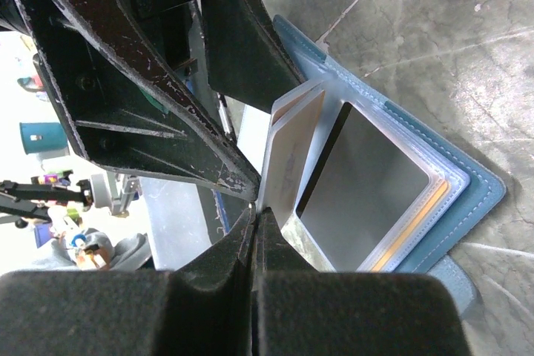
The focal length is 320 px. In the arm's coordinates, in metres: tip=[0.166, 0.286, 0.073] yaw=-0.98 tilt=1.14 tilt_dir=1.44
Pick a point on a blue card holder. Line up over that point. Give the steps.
Blue card holder: at (483, 192)
Going straight down, the gripper lands at: (335, 200)
Offset right in the image ≈ 0.069 m
Offset up in the image ≈ 0.020 m
Image right, in the arm's axes = (cos(yaw), sin(yaw)) = (cos(-0.98), sin(-0.98)) = (0.557, -0.830)
Image up, in the arm's axes = (-sin(yaw), cos(yaw)) = (0.830, 0.557)
Move = offset right × image right + offset up × image up = 0.069 × (0.557, -0.830) + 0.020 × (0.830, 0.557) = (0.055, -0.046) m
New position = tip + move = (0.166, 0.286) + (0.055, -0.046) = (0.221, 0.240) m
Length of the move = √(0.055² + (-0.046)²) = 0.072 m
Lined up before the move (within 0.02 m)? 0.072 ≥ 0.02, so no
